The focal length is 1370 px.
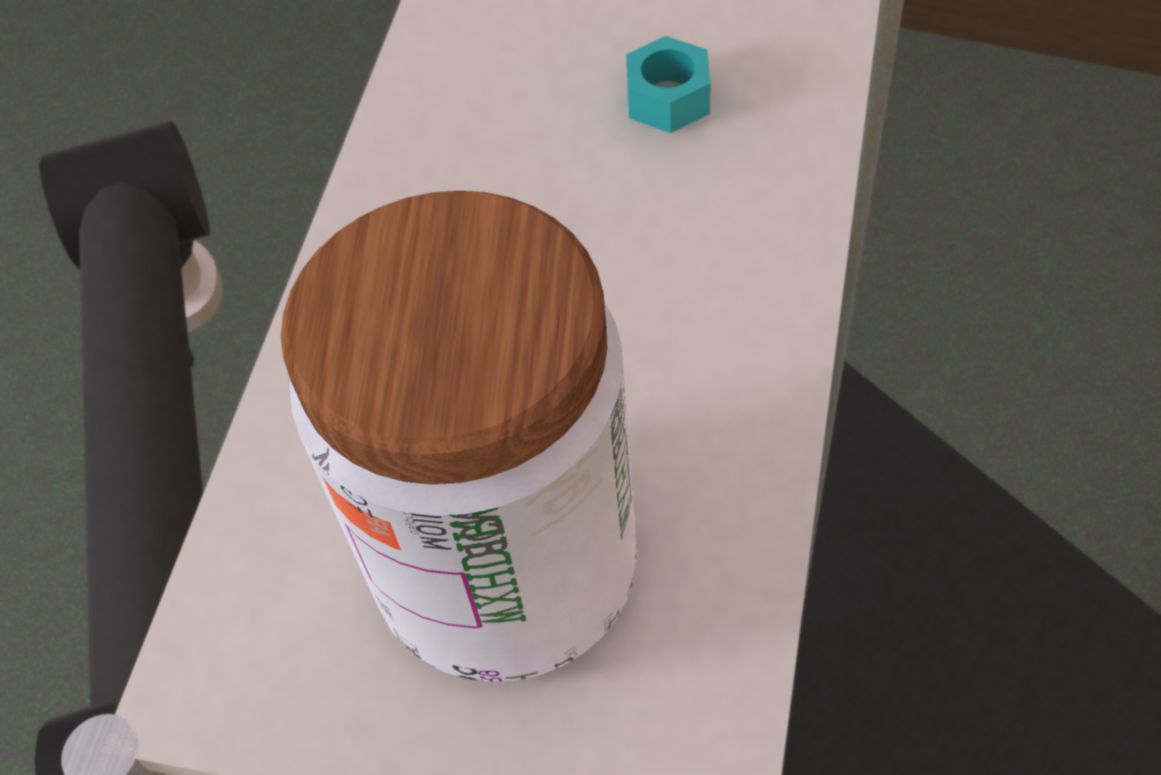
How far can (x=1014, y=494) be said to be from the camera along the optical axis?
2.023 m

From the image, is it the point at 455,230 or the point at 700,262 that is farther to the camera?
the point at 700,262

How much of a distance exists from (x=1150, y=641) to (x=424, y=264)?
91.8cm

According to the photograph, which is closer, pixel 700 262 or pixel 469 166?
pixel 700 262

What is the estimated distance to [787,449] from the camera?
36.3cm

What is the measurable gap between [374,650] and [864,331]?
1935mm

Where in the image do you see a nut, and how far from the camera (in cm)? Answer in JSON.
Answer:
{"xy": [668, 67], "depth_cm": 43.6}

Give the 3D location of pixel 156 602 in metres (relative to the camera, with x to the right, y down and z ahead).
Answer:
(-0.193, 0.097, 0.620)

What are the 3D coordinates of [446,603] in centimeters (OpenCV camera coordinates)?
(-2.8, 4.6, 29.1)

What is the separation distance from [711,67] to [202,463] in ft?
6.016

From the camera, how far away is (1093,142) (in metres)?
2.387

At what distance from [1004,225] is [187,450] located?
6.135 feet

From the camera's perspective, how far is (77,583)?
6.713 ft

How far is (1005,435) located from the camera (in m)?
2.078

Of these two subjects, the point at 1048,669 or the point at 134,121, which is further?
the point at 134,121

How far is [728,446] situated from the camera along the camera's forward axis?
365mm

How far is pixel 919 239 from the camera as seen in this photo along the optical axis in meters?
2.296

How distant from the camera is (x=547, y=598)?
29.5 centimetres
